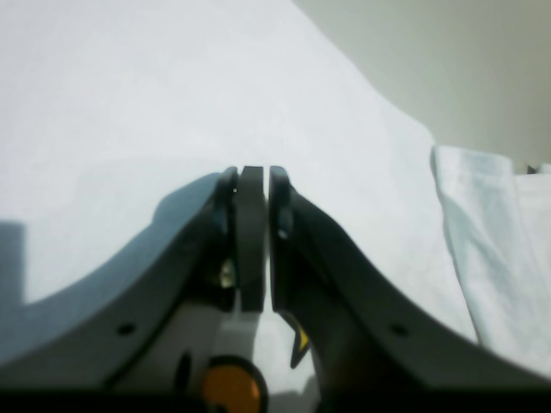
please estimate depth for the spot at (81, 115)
4.5 in.
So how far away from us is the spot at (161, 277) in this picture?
2.8 in.
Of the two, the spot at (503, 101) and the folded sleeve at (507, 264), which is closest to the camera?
The folded sleeve at (507, 264).
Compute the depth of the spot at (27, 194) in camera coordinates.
4.1 in.
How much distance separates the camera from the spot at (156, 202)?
4.8 in.
